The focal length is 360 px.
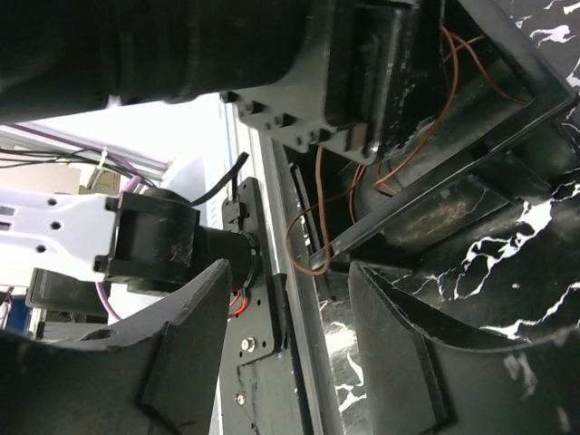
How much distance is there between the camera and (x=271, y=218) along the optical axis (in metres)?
0.384

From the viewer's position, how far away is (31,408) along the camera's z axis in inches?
1.61

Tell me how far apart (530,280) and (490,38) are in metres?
0.123

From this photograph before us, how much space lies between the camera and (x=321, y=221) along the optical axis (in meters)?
0.258

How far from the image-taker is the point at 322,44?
4.04 inches

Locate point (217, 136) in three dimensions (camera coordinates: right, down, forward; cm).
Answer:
(-11.5, -12.8, 53.3)

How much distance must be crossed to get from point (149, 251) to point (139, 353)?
23.3 cm

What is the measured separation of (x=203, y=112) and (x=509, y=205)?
509 millimetres

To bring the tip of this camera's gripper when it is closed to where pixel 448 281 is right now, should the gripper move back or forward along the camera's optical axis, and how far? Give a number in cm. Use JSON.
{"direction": "forward", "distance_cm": 7.1}

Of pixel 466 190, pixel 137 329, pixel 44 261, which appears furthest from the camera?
pixel 44 261

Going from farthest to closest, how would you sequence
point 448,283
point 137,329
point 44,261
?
point 44,261
point 448,283
point 137,329

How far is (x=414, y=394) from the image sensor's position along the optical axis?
6.9 cm

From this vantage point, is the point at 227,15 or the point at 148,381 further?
the point at 227,15

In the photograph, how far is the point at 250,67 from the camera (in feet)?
0.340

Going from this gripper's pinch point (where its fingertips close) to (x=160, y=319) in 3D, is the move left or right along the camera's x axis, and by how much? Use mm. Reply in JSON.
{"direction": "left", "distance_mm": 30}

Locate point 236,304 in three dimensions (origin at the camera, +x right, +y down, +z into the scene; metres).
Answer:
(-0.060, 0.088, 0.375)

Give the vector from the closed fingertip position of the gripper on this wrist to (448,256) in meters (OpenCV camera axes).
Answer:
(0.099, 0.003, 0.074)

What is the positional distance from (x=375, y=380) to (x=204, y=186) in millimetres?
466

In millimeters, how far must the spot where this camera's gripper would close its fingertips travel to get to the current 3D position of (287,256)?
209

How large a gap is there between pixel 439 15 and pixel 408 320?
11.5 centimetres

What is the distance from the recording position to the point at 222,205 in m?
0.456

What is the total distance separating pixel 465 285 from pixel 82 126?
0.614m

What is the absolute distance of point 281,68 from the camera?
4.43 inches

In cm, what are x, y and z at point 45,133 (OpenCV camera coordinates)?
(-40.3, -14.3, 57.1)

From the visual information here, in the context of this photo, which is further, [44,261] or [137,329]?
[44,261]

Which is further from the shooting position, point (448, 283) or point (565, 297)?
point (448, 283)

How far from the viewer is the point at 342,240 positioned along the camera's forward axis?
189 millimetres
